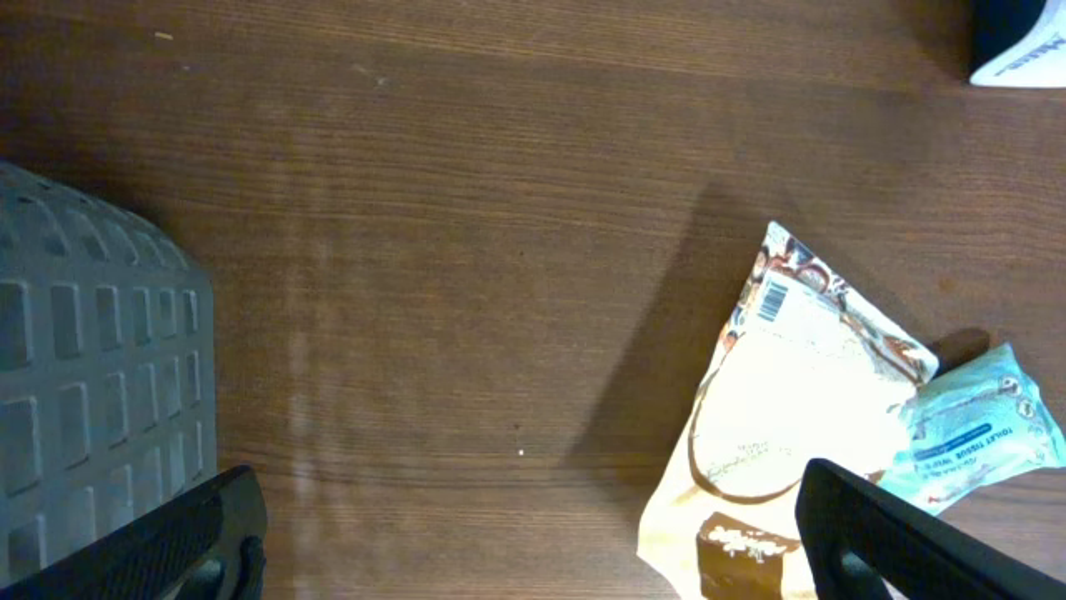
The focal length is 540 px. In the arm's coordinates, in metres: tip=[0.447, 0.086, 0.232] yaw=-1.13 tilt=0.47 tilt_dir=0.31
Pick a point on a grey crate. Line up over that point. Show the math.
Grey crate: at (105, 292)
Where the gripper would land: (506, 357)
Gap right in the picture ~ -0.162 m
Gap up in the picture ~ 0.036 m
Picture right, in the arm's axes = (cos(yaw), sin(yaw)) = (cos(-1.13), sin(-1.13)) = (0.427, -0.904)
Picture up, in the arm's axes = (-sin(yaw), cos(yaw)) = (0.904, 0.427)
Move = gap right * picture right + gap up * picture up = -0.162 * (0.427, -0.904) + 0.036 * (0.904, 0.427) = (-0.037, 0.162) m
Target = tip + move = (0.447, 0.086) + (-0.037, 0.162) = (0.410, 0.248) m
Length of the move = sqrt((-0.037)**2 + 0.162**2) = 0.166 m
Lined up before moving (within 0.02 m)? 0.166 >= 0.02, so no
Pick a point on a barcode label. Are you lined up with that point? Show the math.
Barcode label: at (775, 294)
Where the gripper would land: (506, 357)
Gap right in the picture ~ 0.160 m
Gap up in the picture ~ 0.041 m
Picture right, in the arm's axes = (cos(yaw), sin(yaw)) = (cos(-1.13), sin(-1.13)) = (0.427, -0.904)
Picture up, in the arm's axes = (-sin(yaw), cos(yaw)) = (0.904, 0.427)
Move = gap right * picture right + gap up * picture up = 0.160 * (0.427, -0.904) + 0.041 * (0.904, 0.427) = (0.105, -0.127) m
Target = tip + move = (0.447, 0.086) + (0.105, -0.127) = (0.552, -0.041) m
Length of the move = sqrt(0.105**2 + (-0.127)**2) = 0.165 m
Lined up (within 0.02 m)? 0.165 >= 0.02, so no
